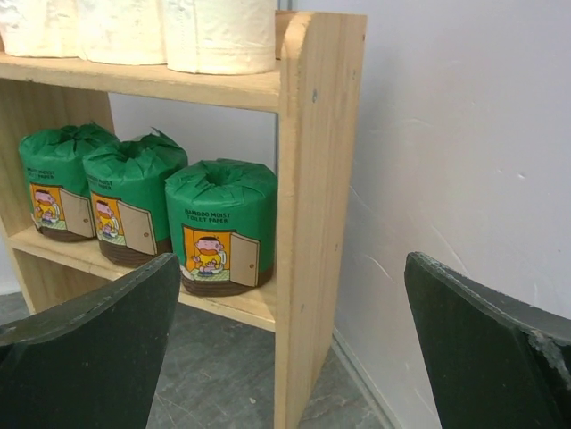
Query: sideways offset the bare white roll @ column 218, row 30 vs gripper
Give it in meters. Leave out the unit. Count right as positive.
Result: -0.06
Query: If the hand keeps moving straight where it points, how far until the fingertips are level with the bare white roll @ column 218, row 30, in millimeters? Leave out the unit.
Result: 233
